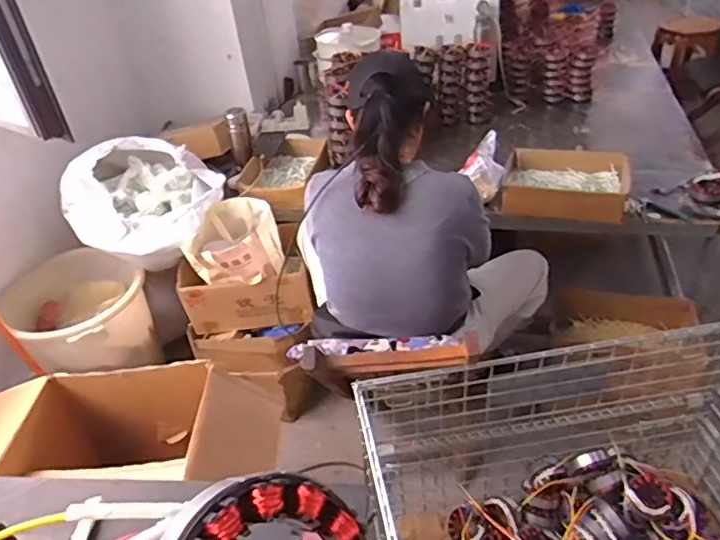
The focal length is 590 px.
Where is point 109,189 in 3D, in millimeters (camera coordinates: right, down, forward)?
(-714, -230, 1666)

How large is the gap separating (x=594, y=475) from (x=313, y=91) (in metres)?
1.769

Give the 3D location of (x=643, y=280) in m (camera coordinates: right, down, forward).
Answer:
(1.011, 0.037, 2.092)

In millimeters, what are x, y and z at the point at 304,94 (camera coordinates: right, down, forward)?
(-229, -725, 2416)

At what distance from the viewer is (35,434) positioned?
1.273 meters

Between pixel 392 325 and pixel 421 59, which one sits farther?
pixel 421 59

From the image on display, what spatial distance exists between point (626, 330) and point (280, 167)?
1158 mm

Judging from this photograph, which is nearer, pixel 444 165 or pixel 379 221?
pixel 379 221

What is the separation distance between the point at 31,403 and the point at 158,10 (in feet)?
4.898

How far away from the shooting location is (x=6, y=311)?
1744 millimetres

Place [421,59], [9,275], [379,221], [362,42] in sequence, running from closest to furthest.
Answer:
[379,221] → [9,275] → [421,59] → [362,42]

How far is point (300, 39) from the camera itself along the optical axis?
270.1 centimetres

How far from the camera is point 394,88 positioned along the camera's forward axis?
3.752 ft

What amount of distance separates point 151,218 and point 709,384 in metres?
1.433

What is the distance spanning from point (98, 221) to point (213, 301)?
0.394 meters

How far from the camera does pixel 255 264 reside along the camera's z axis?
1592 mm

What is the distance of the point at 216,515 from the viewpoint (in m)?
0.213

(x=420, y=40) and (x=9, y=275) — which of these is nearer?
(x=9, y=275)

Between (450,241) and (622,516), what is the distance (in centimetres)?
69.5

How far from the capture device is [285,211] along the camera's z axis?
1721 mm

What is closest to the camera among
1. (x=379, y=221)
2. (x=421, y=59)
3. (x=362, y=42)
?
(x=379, y=221)

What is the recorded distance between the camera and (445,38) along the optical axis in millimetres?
2162

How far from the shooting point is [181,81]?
7.394ft
